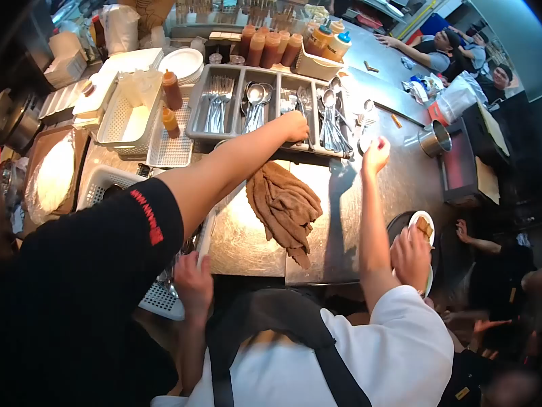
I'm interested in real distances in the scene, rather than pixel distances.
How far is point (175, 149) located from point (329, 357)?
2.070 feet

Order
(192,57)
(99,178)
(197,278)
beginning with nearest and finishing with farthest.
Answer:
(197,278), (99,178), (192,57)

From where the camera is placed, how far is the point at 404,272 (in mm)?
372

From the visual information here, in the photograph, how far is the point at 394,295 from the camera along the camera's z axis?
27.6 cm

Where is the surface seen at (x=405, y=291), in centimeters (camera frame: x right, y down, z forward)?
(22.4, 14.5, 27.1)

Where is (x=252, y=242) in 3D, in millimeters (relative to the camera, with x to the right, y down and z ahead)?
(-52, 110, 583)

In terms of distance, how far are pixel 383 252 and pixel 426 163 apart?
28.93 inches

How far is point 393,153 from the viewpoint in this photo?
76.4cm

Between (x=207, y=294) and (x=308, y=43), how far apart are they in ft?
2.684

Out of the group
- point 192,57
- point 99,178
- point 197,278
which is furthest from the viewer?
point 192,57

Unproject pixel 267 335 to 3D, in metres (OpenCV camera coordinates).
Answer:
(-0.008, 0.207, 0.281)

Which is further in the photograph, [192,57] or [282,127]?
[192,57]

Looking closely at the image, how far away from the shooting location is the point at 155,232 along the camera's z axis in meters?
0.196

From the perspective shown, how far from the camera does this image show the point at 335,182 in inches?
26.24

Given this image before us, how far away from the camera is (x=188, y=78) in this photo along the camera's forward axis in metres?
0.572

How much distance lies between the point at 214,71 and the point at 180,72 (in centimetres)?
11.6

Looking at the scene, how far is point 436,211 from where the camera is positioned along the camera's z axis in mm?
774

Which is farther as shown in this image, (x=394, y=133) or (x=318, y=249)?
(x=394, y=133)

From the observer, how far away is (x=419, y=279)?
35.4 centimetres

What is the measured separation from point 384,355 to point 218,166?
1.076 feet

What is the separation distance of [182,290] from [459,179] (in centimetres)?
120.2

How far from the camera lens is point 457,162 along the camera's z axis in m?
0.722
